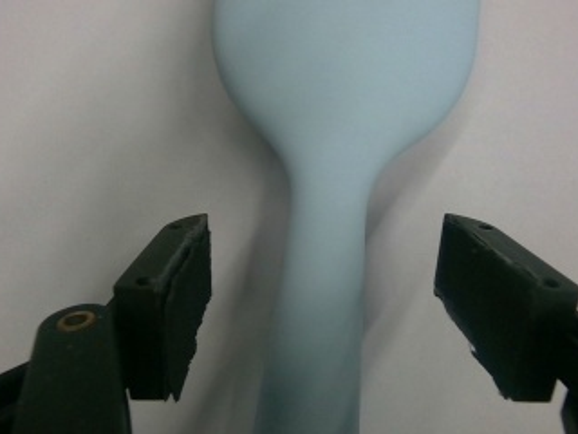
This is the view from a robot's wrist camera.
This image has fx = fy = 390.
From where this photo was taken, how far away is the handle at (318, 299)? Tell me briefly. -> The depth of the handle at (318, 299) is 3.2 inches.
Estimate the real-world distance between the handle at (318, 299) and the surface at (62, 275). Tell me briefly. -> Taking depth into account, the handle at (318, 299) and the surface at (62, 275) are 3.6 inches apart.
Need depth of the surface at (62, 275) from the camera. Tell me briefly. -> The surface at (62, 275) lies at roughly 5.0 inches from the camera.
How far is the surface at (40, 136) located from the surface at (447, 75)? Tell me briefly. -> The distance separating the surface at (40, 136) and the surface at (447, 75) is roughly 5.1 inches.
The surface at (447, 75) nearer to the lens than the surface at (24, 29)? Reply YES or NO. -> YES
